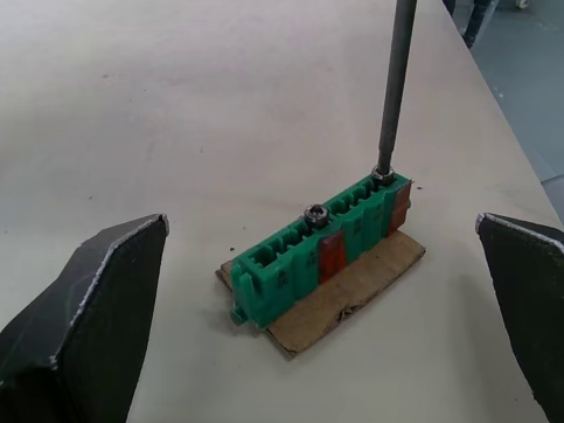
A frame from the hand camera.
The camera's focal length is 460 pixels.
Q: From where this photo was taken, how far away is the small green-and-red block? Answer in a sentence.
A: Looking through the camera, the small green-and-red block is about 8.8 cm away.
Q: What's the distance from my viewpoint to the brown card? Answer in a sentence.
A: The camera is separated from the brown card by 10.2 cm.
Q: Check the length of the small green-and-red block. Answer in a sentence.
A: The maximum extent of the small green-and-red block is roughly 4.7 cm.
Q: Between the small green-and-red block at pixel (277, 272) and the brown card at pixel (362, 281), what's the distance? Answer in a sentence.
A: The vector from the small green-and-red block at pixel (277, 272) to the brown card at pixel (362, 281) has a length of 2.4 cm.
